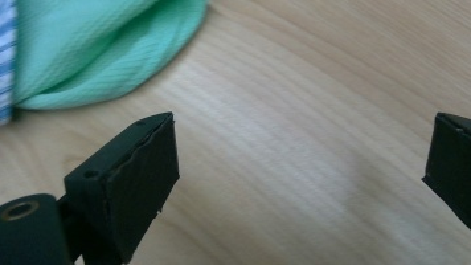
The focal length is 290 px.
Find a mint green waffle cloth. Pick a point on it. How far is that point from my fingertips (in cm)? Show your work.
Where the fingertips would meet: pixel (300, 122), depth ≈ 11.2 cm
Mint green waffle cloth: pixel (113, 0), depth ≈ 14.0 cm
Ahead = object depth − fingertip depth = 14.0 − 11.2 = 2.8 cm
Right of the fingertips ≈ -8.9 cm
Down from the fingertips ≈ -5.8 cm
Straight-line distance = √(ahead² + right² + down²) = √(2.8² + (-8.9)² + (-5.8)²) = 11.0 cm
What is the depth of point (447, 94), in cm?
14.0
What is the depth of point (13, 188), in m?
0.120
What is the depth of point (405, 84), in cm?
14.2
